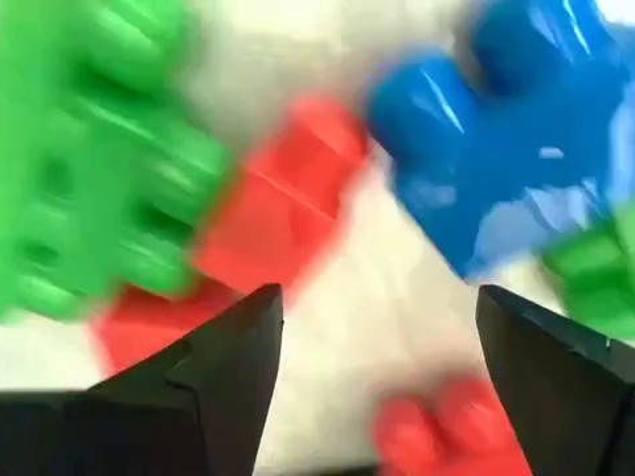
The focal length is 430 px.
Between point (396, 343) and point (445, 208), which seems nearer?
point (445, 208)

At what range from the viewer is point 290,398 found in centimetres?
20.7

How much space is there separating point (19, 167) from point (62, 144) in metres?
0.015

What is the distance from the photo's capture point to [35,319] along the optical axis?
19.7cm

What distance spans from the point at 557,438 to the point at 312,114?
89mm

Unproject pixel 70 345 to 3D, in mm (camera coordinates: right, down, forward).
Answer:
(-114, 50, 204)

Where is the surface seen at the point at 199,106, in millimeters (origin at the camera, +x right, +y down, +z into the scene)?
(-38, -42, 141)

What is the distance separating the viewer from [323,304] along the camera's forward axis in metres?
0.175

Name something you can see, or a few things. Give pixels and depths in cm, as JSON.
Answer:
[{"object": "blue block", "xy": [540, 132], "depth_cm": 10.1}]

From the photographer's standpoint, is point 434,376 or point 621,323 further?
point 434,376

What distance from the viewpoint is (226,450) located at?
69 millimetres

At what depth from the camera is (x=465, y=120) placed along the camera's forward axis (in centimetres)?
10.5

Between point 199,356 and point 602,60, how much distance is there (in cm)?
10.4

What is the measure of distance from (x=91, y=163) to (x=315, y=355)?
117 millimetres

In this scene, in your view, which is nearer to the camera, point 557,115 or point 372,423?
point 557,115

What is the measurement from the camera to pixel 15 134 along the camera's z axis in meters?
0.117

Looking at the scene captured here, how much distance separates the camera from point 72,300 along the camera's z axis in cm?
14.7

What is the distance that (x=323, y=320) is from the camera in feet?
0.587
